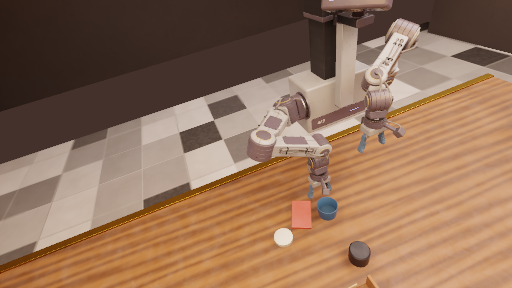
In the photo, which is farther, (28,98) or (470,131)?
(28,98)

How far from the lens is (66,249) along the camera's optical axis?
1.132m

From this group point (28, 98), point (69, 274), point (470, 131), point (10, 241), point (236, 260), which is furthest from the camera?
point (28, 98)

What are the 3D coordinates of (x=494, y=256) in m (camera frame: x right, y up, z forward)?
(0.755, -0.356, 0.815)

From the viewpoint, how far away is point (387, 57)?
784 mm

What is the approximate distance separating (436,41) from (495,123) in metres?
3.780

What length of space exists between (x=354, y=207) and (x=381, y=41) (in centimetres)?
450.8

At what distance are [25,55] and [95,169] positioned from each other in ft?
11.811

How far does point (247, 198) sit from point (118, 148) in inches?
113.78

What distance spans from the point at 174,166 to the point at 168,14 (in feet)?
12.866

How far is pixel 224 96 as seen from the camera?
4036 millimetres

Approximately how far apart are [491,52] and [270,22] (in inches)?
167.04

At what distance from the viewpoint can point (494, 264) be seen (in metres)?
0.798

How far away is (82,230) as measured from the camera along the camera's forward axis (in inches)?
96.36

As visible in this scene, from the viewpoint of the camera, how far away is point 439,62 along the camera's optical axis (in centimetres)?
366.9

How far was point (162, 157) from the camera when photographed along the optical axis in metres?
3.106

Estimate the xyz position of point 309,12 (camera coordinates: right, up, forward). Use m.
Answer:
(0.187, 0.460, 0.900)

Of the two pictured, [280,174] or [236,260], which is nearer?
[236,260]

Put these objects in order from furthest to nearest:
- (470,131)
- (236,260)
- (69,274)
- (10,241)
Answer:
1. (10,241)
2. (470,131)
3. (69,274)
4. (236,260)

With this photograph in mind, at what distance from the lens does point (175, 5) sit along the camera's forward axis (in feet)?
17.435

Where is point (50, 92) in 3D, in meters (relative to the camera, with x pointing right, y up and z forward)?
(-4.302, 1.078, 5.390)

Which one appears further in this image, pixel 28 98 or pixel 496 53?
pixel 28 98

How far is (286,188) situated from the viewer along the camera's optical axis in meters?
1.176
